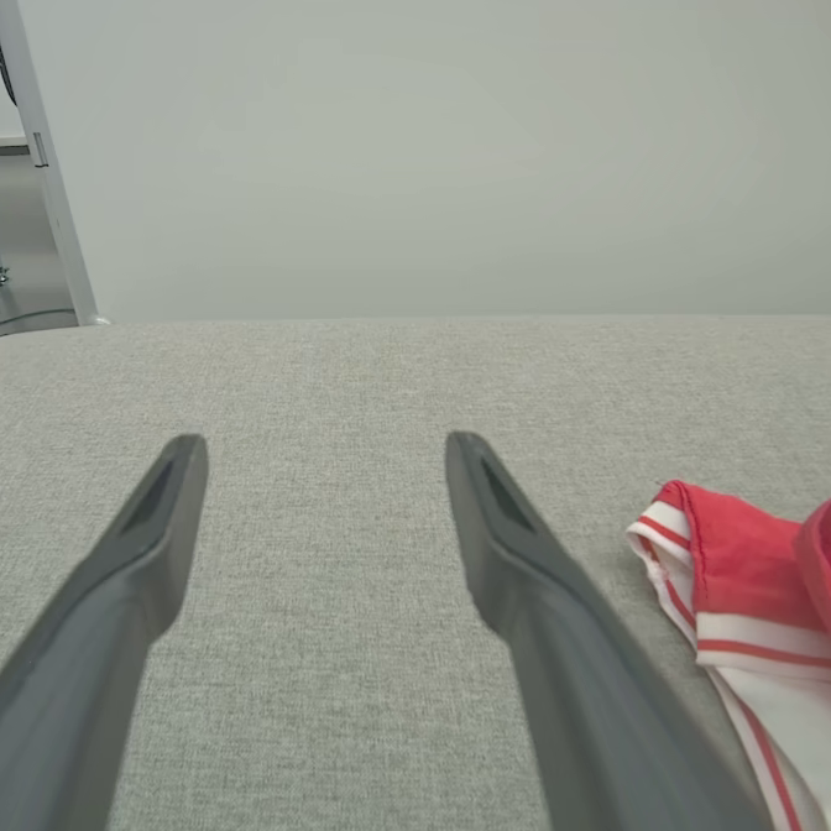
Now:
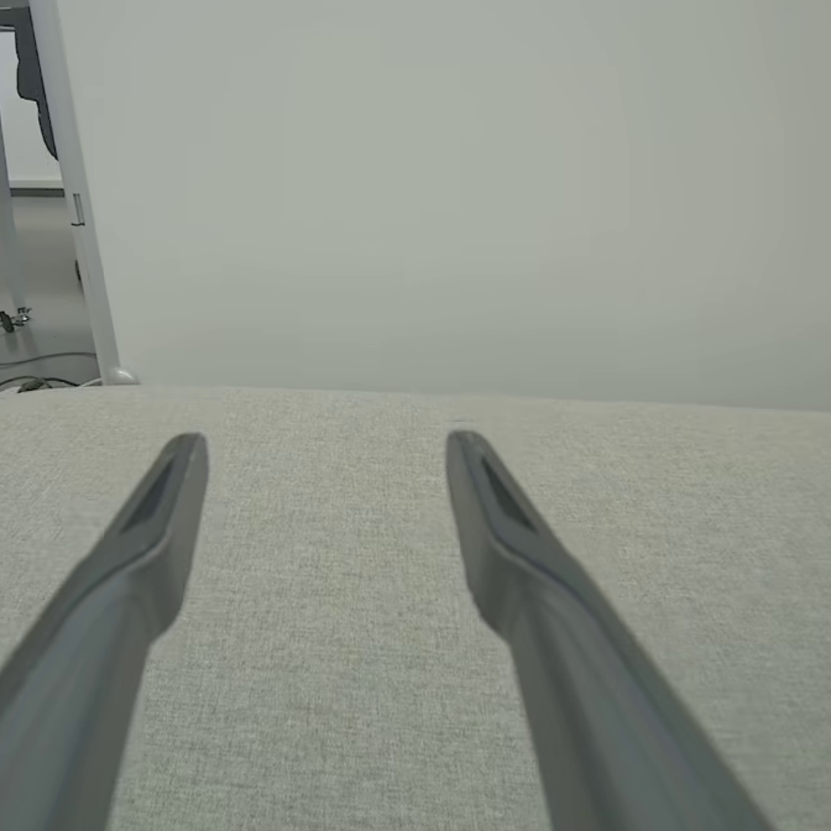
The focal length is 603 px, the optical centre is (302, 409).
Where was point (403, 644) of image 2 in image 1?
[380, 546]
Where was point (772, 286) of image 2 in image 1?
[756, 193]
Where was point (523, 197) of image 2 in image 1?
[500, 110]
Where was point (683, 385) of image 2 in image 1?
[668, 301]
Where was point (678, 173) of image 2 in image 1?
[658, 77]
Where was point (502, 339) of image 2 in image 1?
[484, 263]
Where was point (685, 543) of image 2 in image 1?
[665, 438]
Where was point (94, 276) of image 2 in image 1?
[62, 219]
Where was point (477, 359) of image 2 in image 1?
[460, 285]
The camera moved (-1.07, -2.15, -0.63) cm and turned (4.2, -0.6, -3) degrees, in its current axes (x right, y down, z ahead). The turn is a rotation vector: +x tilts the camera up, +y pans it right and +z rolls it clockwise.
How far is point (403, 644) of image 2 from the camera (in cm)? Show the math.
In image 1: (380, 546)
Lens distortion: small
With the camera's turn undone = (380, 546) rotated by (-4.2, 0.6, 3) degrees = (379, 598)
Parallax in y = 598 - 644 = -46 px
Pixels from centre = 598 - 409 = 189 px
Depth = (focal length × move down - pixels from centre × move ahead) / parallax = (603 × (-2.15) - 189 × (-0.63)) / (-46) = (-1296.45 - (-119.07)) / (-46) = -1177.38 / (-46) = 25.6 cm
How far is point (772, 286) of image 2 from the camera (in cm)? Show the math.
In image 1: (756, 193)
Lens distortion: too large to triangulate
Estimated depth ≈ 57.8 cm
